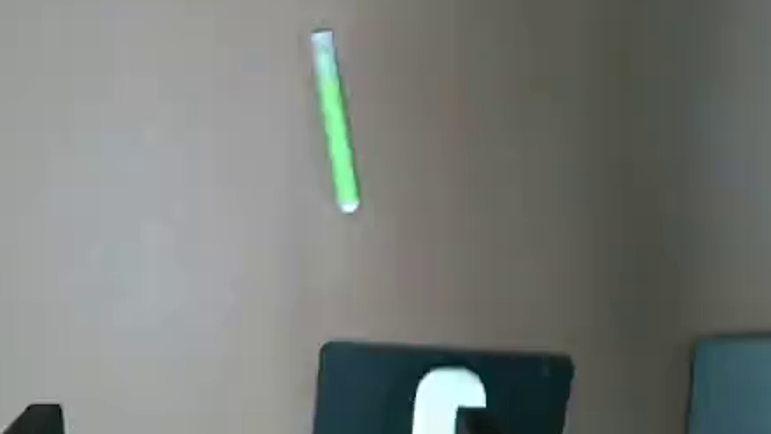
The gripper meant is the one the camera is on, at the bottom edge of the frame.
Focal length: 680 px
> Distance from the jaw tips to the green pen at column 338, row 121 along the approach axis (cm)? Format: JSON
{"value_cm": 35.3}
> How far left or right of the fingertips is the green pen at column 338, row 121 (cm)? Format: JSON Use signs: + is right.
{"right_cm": 3.0}
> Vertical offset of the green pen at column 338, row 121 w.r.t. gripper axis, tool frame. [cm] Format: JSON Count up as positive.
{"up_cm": 6.2}
